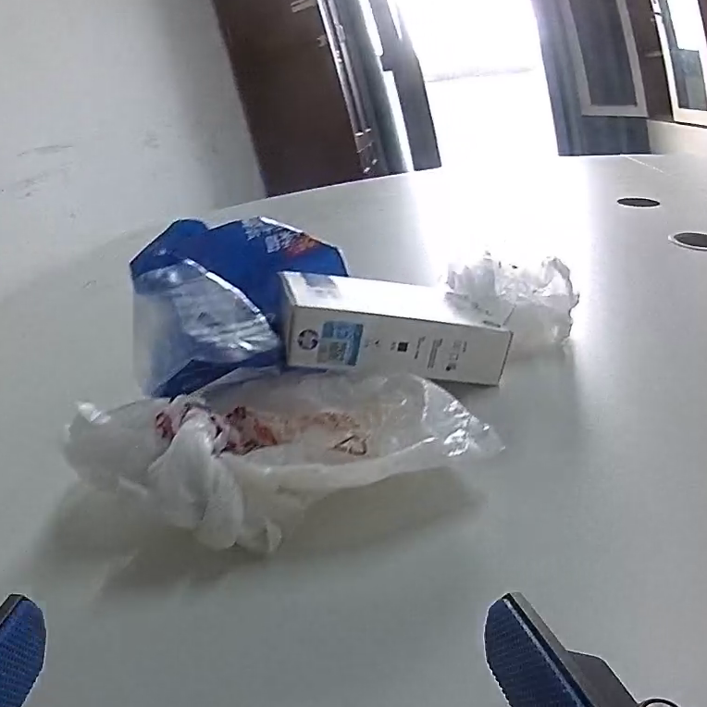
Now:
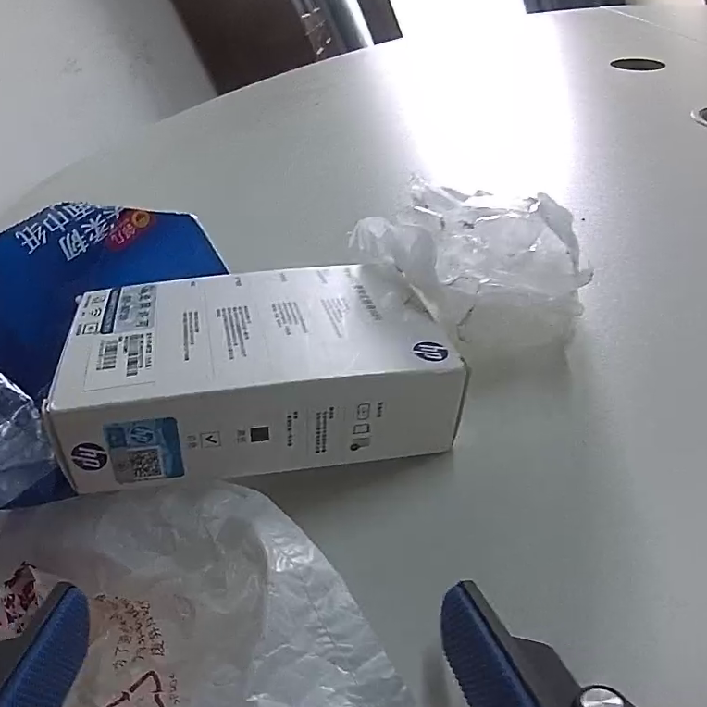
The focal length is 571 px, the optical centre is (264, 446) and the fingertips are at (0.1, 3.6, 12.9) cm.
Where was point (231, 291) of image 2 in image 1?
[374, 285]
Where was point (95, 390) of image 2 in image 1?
[319, 303]
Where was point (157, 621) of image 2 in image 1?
[354, 418]
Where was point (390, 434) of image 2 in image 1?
[467, 365]
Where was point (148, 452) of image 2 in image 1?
[341, 344]
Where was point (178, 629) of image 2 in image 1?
[367, 418]
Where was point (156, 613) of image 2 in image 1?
[353, 415]
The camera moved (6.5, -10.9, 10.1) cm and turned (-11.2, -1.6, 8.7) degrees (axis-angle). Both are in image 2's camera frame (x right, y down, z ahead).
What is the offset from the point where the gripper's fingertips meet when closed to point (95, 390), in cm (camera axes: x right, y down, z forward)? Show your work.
Same point in image 1: (319, 303)
Lens distortion: small
With the camera's turn undone = (319, 303) rotated by (11.2, 1.6, -8.7) degrees = (307, 168)
Shift in y = 168 - 390 = -222 px
Pixels from centre = 168 - 446 = -278 px
Depth = (focal length * move down - pixels from centre * move ahead) / shift = (571 * (-10.9) - (-278) * 10.1) / (-222) = (-6223.9 - (-2807.8)) / (-222) = -3416.1 / (-222) = 15.4 cm
Right of the camera = (x - centre x) * depth / focal length = (95 - 264) * 15.4 / 571 = -4.6 cm
Down from the camera = (y - centre y) * depth / focal length = (390 - 446) * 15.4 / 571 = -1.5 cm
Offset = (right, down, depth) - fingertips = (-4.6, -1.5, 15.4) - (0.1, 3.6, 12.9) = (-4.7, -5.1, 2.5) cm
Between the fingers? no
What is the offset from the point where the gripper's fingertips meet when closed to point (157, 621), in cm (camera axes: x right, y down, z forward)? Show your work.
Same point in image 1: (354, 418)
Lens distortion: small
With the camera's turn undone = (354, 418) rotated by (11.2, 1.6, -8.7) degrees = (359, 288)
Shift in y = 288 - 621 = -333 px
Pixels from centre = 288 - 446 = -158 px
Depth = (focal length * move down - pixels from centre * move ahead) / shift = (571 * (-10.9) - (-158) * 10.1) / (-333) = (-6223.9 - (-1595.8)) / (-333) = -4628.1 / (-333) = 13.9 cm
Right of the camera ≈ -2.7 cm
Down from the camera ≈ 4.5 cm
Offset = (right, down, depth) - fingertips = (-2.7, 4.5, 13.9) - (0.1, 3.6, 12.9) = (-2.8, 0.9, 1.0) cm
Between the fingers? maybe
